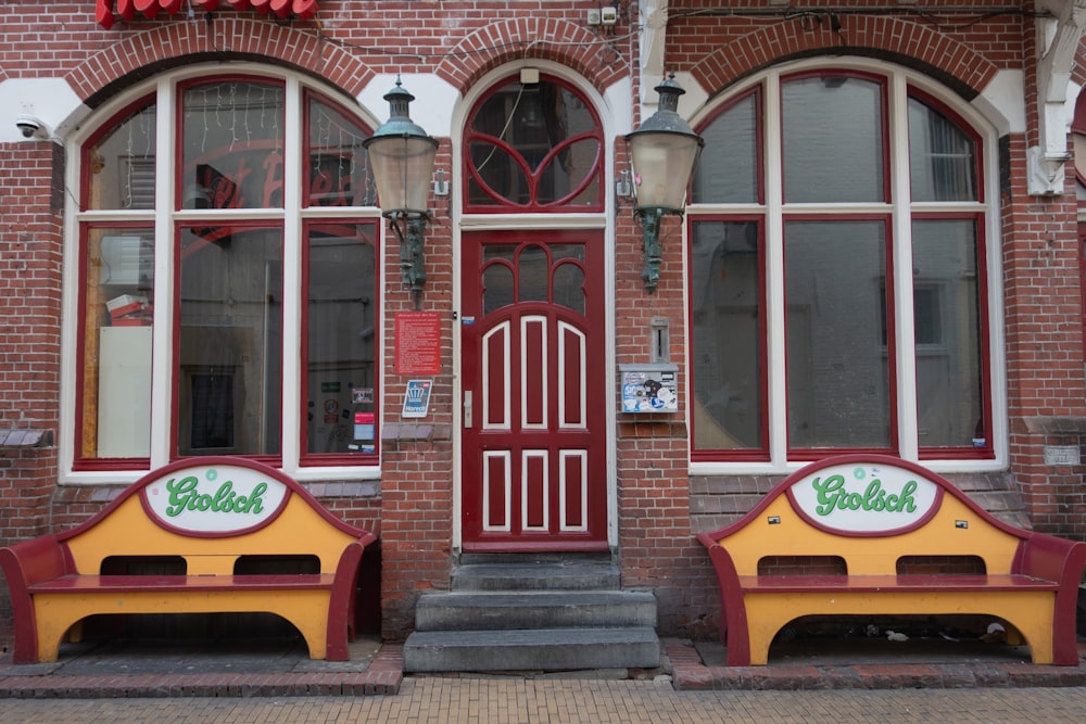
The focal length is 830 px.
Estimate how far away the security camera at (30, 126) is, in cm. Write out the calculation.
Edge pixels: (15, 126), (46, 126)
True size ≈ 21.9 cm
Size in pixels = 46 − 15 = 31 px
Depth = focal length × true size / size in pixels = 830 × 21.9 / 31 = 586.4 cm
